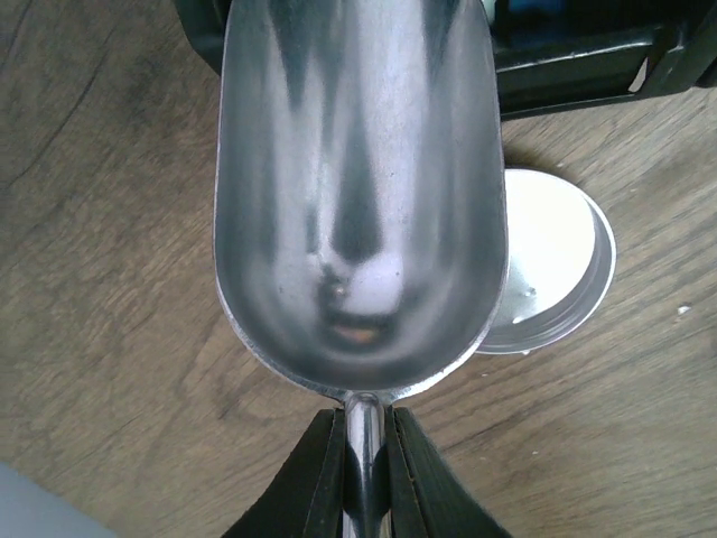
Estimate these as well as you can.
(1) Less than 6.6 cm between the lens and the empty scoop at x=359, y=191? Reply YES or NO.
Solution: NO.
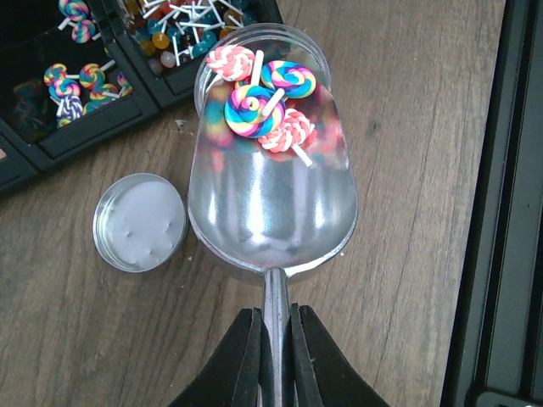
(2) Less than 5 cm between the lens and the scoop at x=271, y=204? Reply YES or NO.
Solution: NO.
